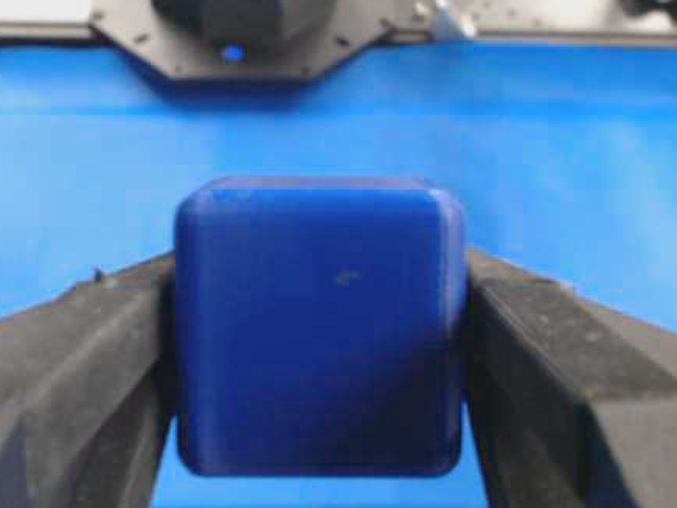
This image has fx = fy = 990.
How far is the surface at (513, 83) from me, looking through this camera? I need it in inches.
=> That's 25 inches.
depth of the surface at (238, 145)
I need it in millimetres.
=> Roughly 581 millimetres from the viewpoint.
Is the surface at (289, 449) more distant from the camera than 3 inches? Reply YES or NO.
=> YES
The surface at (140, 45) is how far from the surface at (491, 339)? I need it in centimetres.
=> Approximately 50 centimetres.
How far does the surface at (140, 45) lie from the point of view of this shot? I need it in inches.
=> Estimated at 24 inches.
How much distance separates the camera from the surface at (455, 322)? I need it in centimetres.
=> The camera is 14 centimetres from the surface at (455, 322).
